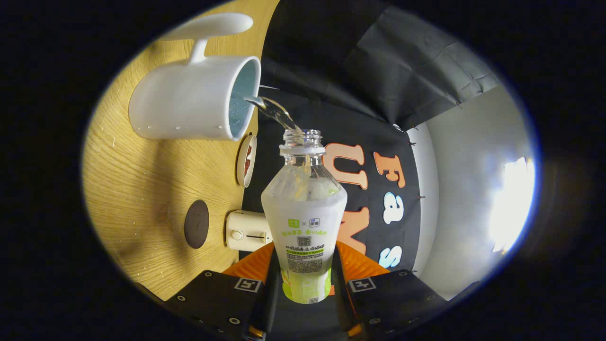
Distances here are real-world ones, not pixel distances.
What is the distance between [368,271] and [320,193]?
71 mm

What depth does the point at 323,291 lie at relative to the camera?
0.111 metres

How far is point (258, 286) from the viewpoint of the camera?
0.061 metres

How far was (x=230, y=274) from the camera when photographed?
7.4cm

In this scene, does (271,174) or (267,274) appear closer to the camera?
(267,274)

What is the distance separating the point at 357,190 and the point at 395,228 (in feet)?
1.403

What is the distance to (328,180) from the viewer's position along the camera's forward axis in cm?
9.3

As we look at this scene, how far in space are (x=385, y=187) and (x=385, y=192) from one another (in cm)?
3.3

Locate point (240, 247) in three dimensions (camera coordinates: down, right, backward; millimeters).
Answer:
(222, -180, -355)

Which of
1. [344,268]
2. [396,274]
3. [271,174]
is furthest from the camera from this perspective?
[271,174]

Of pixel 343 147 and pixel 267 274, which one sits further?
pixel 343 147

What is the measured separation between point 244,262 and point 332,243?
0.068 meters

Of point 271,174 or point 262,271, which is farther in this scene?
point 271,174

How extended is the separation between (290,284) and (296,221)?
8.9 cm

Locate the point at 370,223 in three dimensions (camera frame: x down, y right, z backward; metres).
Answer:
(0.305, 0.362, -0.791)

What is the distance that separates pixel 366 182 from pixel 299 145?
85.5 centimetres

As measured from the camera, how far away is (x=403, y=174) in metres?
1.016

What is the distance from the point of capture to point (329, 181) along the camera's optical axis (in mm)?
92

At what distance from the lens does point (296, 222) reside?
0.083 m

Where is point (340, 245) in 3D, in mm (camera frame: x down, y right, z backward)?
(70, 30, -124)

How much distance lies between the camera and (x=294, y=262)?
0.096 m

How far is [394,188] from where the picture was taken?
93.9 centimetres

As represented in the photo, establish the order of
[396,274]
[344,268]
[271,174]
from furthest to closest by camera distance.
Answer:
[271,174] > [344,268] > [396,274]
